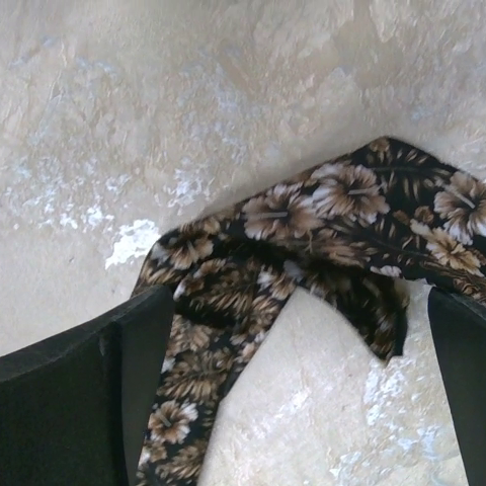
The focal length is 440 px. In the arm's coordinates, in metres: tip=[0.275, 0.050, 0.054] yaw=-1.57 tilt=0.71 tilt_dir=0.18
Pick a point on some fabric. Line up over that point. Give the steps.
Fabric: at (381, 218)
Where the gripper would land: (316, 265)
Offset right in the image ≈ 0.027 m
Offset up in the image ≈ 0.022 m
Image right, in the arm's axes = (cos(yaw), sin(yaw)) = (cos(-1.57), sin(-1.57)) = (0.001, -1.000)
Image up, in the arm's axes = (-sin(yaw), cos(yaw)) = (1.000, 0.001)
Move = offset right · image right + offset up · image up = 0.027 · (0.001, -1.000) + 0.022 · (1.000, 0.001) = (0.022, -0.027) m
Goal = tip + move = (0.275, 0.050) + (0.022, -0.027) = (0.297, 0.023) m
Distance to move = √(0.022² + (-0.027)²) = 0.035 m
Lined up already (within 0.02 m)? 0.035 ≥ 0.02, so no
